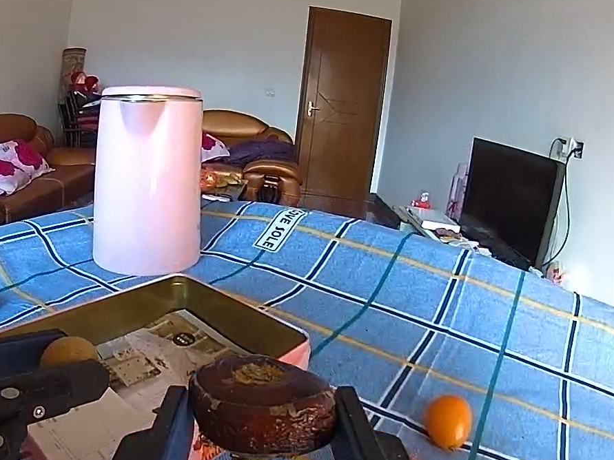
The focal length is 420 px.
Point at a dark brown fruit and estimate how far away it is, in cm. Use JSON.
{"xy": [258, 405], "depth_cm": 10.0}
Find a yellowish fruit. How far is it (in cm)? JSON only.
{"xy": [446, 415], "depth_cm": 26.3}
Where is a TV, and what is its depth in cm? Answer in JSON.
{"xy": [515, 188], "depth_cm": 157.0}
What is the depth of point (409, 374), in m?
0.343
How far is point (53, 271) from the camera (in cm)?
46.4
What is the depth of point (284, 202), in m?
3.365
